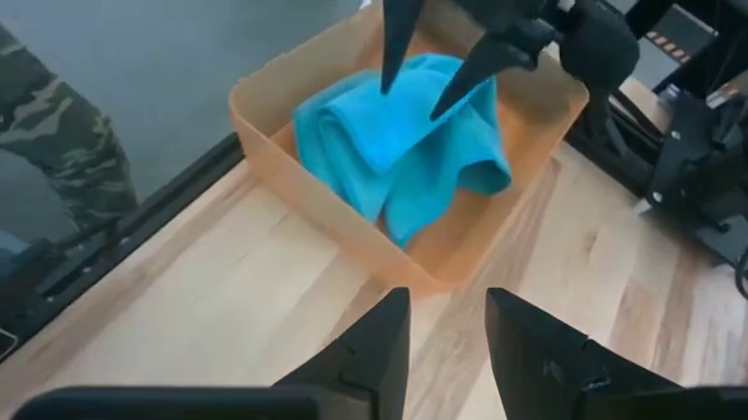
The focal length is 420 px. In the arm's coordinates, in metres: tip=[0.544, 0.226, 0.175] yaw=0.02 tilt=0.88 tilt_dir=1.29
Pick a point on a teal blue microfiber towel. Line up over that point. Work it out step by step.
Teal blue microfiber towel: pixel (401, 134)
Where the gripper would land: (330, 382)
Offset right in the image ~ 0.028 m
Offset up in the image ~ 0.166 m
Image right, in the arm's axes = (cos(yaw), sin(yaw)) = (cos(0.02), sin(0.02)) = (1.000, 0.020)
Image up, in the arm's axes = (-sin(yaw), cos(yaw)) = (-0.020, 1.000)
Move = offset right * image right + offset up * image up = 0.028 * (1.000, 0.020) + 0.166 * (-0.020, 1.000) = (0.025, 0.167) m
Target = tip + move = (0.544, 0.226) + (0.025, 0.167) = (0.569, 0.393) m
Distance to move = sqrt(0.025**2 + 0.167**2) = 0.169 m
Already lined up (within 0.02 m)? 0.169 >= 0.02, so no
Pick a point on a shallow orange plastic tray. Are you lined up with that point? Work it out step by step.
Shallow orange plastic tray: pixel (318, 209)
Where the gripper would land: (330, 382)
Offset right in the image ~ -0.023 m
Offset up in the image ~ 0.103 m
Image right, in the arm's axes = (cos(yaw), sin(yaw)) = (cos(0.02), sin(0.02)) = (1.000, 0.020)
Image up, in the arm's axes = (-sin(yaw), cos(yaw)) = (-0.020, 1.000)
Move = offset right * image right + offset up * image up = -0.023 * (1.000, 0.020) + 0.103 * (-0.020, 1.000) = (-0.025, 0.103) m
Target = tip + move = (0.544, 0.226) + (-0.025, 0.103) = (0.519, 0.329) m
Distance to move = sqrt((-0.025)**2 + 0.103**2) = 0.106 m
Lined up (within 0.02 m)? 0.106 >= 0.02, so no
